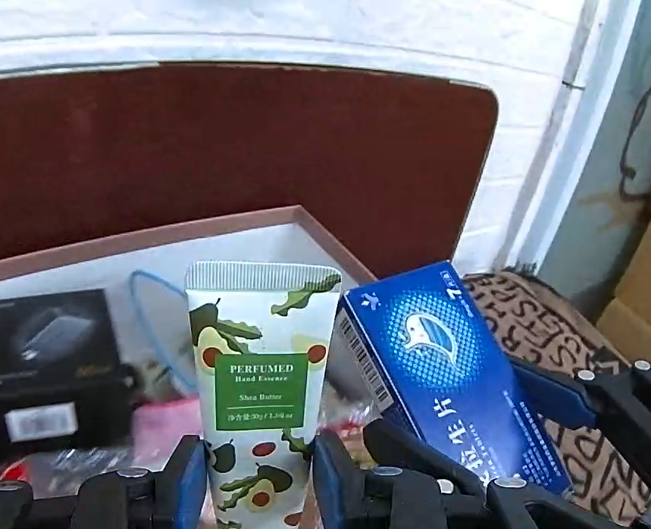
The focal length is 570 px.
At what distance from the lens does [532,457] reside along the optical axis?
200 millimetres

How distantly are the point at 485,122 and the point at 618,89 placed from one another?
1.289ft

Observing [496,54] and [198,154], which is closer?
[198,154]

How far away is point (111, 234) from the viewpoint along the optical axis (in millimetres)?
378

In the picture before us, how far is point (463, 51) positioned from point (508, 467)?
0.470 meters

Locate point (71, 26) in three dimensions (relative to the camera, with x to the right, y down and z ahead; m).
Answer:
(-0.156, -0.156, 0.312)

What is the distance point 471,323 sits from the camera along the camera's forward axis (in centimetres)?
22.4

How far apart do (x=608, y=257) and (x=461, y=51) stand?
0.793 m

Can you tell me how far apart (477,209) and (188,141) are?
0.468 m

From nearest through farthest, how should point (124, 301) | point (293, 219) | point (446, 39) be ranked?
point (124, 301) → point (293, 219) → point (446, 39)

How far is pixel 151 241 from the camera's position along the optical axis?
15.24 inches

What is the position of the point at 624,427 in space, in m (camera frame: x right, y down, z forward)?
(0.110, 0.056, 0.179)

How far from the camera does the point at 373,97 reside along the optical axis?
45.3 cm

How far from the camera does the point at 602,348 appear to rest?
2.028 ft

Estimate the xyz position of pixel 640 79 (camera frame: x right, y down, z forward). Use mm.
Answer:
(532, -316, 808)

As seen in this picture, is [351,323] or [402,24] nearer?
[351,323]

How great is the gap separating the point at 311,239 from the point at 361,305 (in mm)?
238

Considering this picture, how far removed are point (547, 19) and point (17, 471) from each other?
2.286 ft

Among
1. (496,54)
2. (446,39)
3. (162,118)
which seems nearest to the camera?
(162,118)

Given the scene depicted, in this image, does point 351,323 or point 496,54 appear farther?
point 496,54

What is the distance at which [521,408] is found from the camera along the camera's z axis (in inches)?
8.27

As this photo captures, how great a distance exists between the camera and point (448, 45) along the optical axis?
0.534 metres

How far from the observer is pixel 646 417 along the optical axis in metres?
0.174
